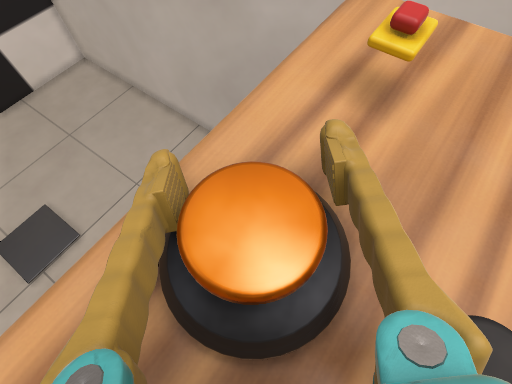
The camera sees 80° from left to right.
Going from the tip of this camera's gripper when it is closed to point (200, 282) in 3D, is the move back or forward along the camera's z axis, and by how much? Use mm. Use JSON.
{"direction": "back", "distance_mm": 47}

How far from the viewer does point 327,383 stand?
150 millimetres

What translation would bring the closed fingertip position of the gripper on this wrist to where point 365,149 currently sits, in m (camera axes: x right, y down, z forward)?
(0.081, -0.013, 0.043)

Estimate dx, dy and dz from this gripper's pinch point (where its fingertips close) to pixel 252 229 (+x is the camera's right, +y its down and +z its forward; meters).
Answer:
(0.001, 0.034, -0.038)

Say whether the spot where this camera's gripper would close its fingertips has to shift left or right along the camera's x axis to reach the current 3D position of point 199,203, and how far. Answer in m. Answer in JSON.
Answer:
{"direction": "left", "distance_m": 0.024}

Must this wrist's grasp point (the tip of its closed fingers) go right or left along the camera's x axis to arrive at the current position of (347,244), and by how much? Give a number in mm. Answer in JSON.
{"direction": "right", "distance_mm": 55}

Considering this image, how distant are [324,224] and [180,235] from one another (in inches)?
2.56

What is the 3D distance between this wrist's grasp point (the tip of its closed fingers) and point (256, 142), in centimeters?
5.3

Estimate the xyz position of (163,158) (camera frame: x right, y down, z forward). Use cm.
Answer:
(-4.9, -1.8, 16.3)

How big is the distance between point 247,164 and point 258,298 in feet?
0.214

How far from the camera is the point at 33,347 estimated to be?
0.529 feet

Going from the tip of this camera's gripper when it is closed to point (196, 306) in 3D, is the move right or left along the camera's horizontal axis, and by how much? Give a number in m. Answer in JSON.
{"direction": "left", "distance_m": 0.027}

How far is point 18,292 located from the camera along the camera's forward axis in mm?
945

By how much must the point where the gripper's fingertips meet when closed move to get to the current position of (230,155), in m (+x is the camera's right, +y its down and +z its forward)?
(-0.015, -0.009, 0.044)

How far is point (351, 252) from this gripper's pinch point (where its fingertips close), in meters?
0.080

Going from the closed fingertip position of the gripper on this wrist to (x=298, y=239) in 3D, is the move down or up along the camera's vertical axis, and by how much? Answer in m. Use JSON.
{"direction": "down", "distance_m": 0.038}

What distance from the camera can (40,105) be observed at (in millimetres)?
1340

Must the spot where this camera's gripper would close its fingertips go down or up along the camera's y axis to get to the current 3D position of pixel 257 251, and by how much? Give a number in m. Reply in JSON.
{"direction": "down", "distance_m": 0.043}

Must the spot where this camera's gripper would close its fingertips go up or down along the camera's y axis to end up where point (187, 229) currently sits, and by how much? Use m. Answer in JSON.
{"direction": "down", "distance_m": 0.034}

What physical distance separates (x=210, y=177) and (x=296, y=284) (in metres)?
0.065
